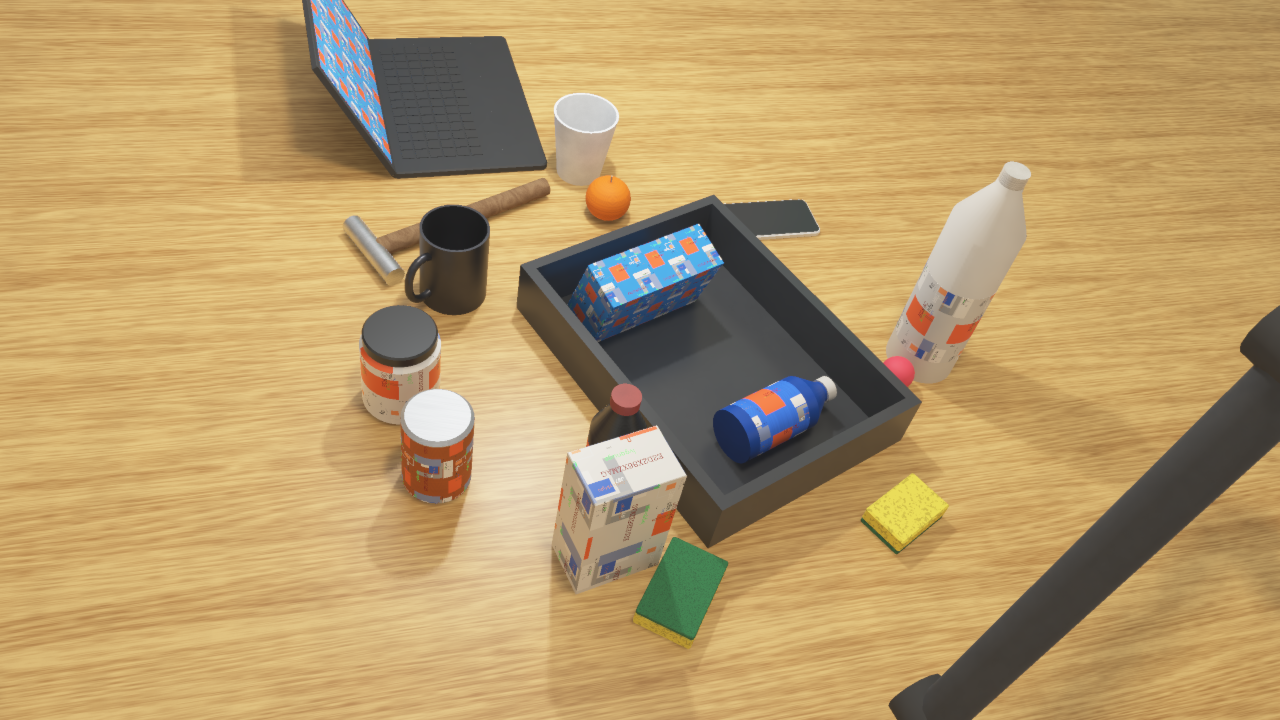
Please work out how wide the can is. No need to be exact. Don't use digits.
Three inches.
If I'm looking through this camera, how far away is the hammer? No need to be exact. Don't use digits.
Fifty-four inches.
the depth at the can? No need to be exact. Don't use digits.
Forty-two inches.
